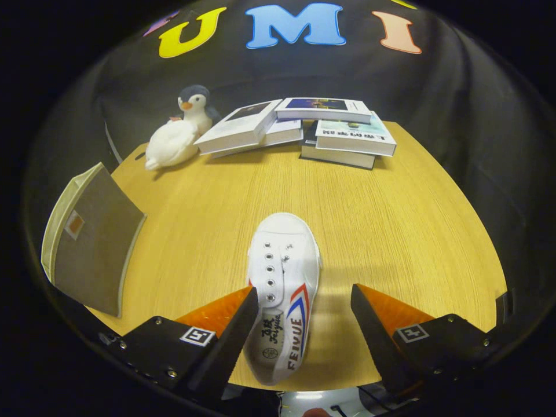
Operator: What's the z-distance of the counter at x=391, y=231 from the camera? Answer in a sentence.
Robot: I'd estimate 24.8 cm.
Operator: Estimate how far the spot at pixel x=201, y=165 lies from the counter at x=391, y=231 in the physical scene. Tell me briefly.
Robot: Somewhere around 46.1 cm.
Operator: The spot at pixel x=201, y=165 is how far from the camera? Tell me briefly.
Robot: Close to 46.0 cm.
